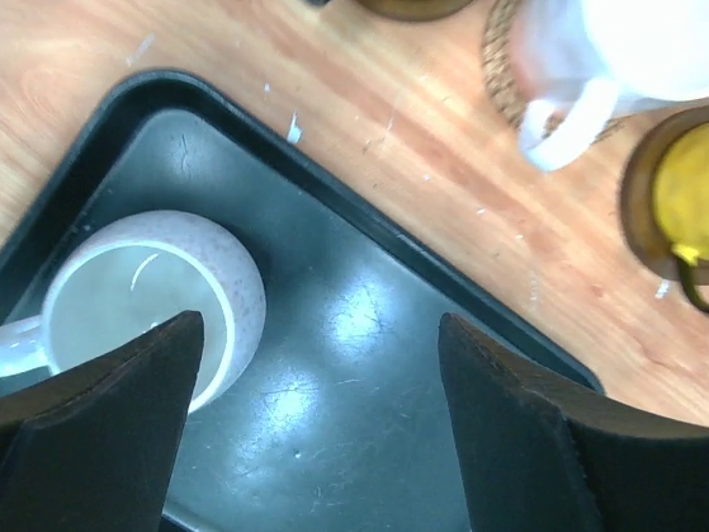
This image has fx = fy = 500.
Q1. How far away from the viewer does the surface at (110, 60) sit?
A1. 262 mm

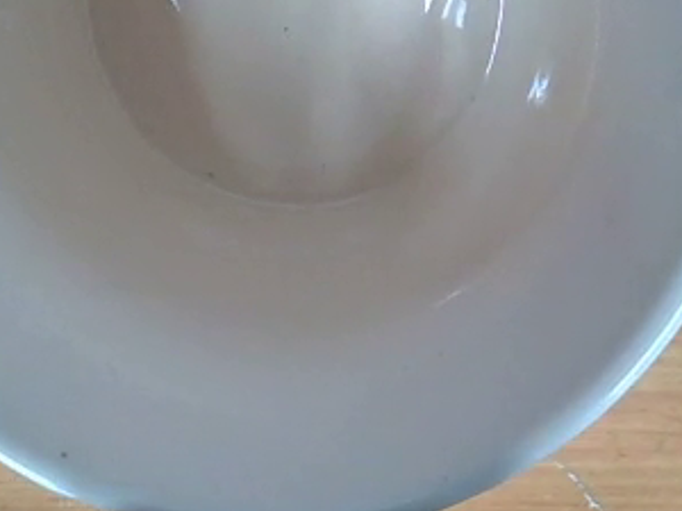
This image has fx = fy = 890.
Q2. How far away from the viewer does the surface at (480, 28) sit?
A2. 141 mm

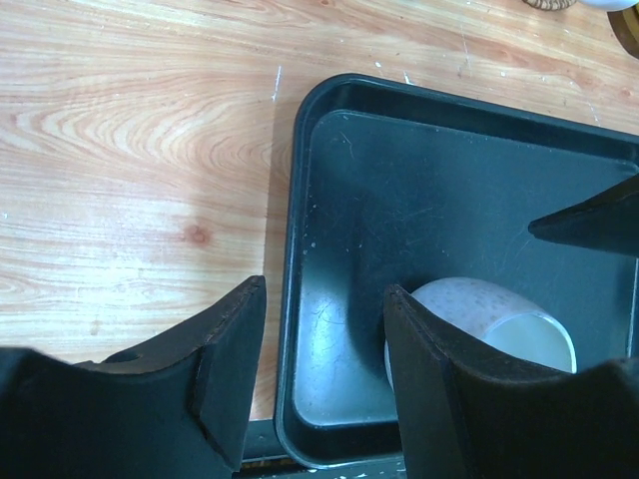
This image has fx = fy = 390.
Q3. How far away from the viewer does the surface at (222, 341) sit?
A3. 88 mm

